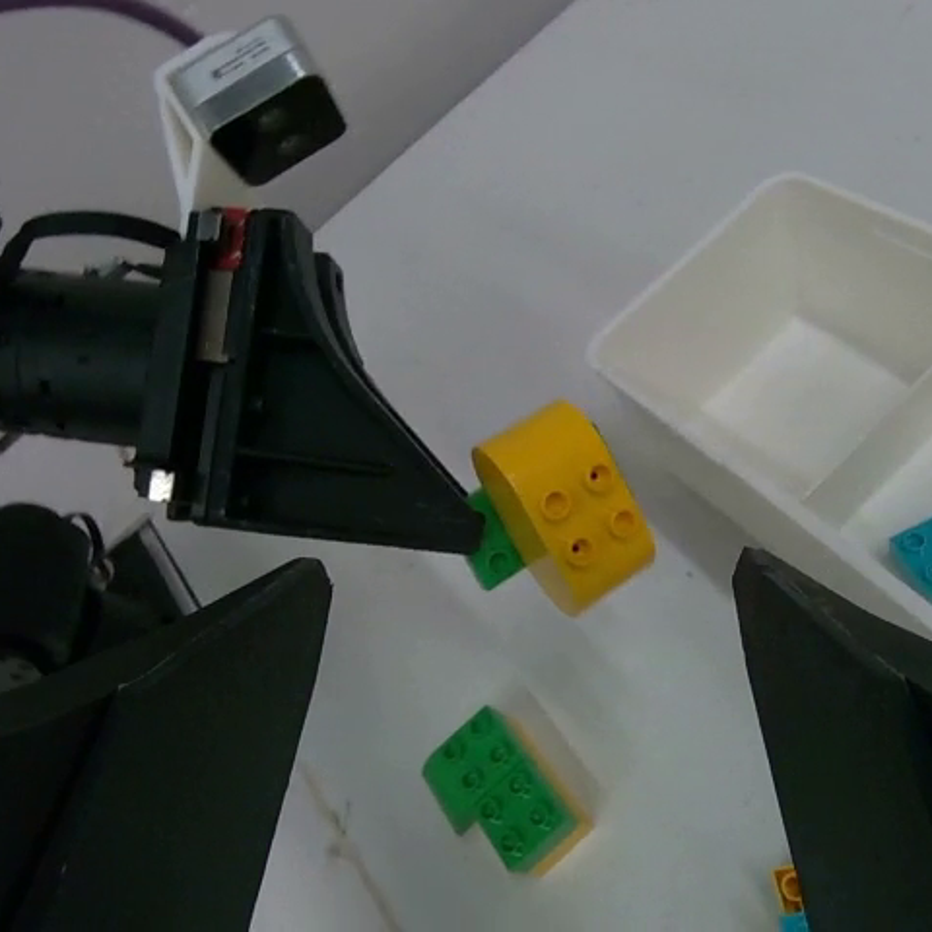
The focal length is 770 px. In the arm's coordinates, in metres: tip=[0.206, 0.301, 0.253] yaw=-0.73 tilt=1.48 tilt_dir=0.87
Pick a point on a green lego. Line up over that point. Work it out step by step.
Green lego: pixel (482, 752)
Where the gripper would land: (726, 800)
Error right in the picture ≈ -0.099 m
Error up in the picture ≈ 0.020 m
Picture right, in the arm's axes = (cos(yaw), sin(yaw)) = (cos(-0.73), sin(-0.73)) = (0.745, -0.667)
Picture up, in the arm's axes = (-sin(yaw), cos(yaw)) = (0.667, 0.745)
Move = error right * picture right + error up * picture up = -0.099 * (0.745, -0.667) + 0.020 * (0.667, 0.745) = (-0.060, 0.081) m
Goal = tip + move = (0.206, 0.301) + (-0.060, 0.081) = (0.146, 0.382) m
Length of the move = sqrt((-0.060)^2 + 0.081^2) = 0.101 m
Already lined up (within 0.02 m)? 0.101 >= 0.02, so no
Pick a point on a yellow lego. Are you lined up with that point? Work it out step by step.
Yellow lego: pixel (550, 476)
Where the gripper would land: (726, 800)
Error right in the picture ≈ -0.014 m
Error up in the picture ≈ 0.057 m
Picture right, in the arm's axes = (cos(yaw), sin(yaw)) = (cos(-0.73), sin(-0.73)) = (0.745, -0.667)
Picture up, in the arm's axes = (-sin(yaw), cos(yaw)) = (0.667, 0.745)
Move = error right * picture right + error up * picture up = -0.014 * (0.745, -0.667) + 0.057 * (0.667, 0.745) = (0.028, 0.052) m
Goal = tip + move = (0.206, 0.301) + (0.028, 0.052) = (0.234, 0.353) m
Length of the move = sqrt(0.028^2 + 0.052^2) = 0.059 m
Lined up (within 0.02 m)? 0.059 >= 0.02, so no
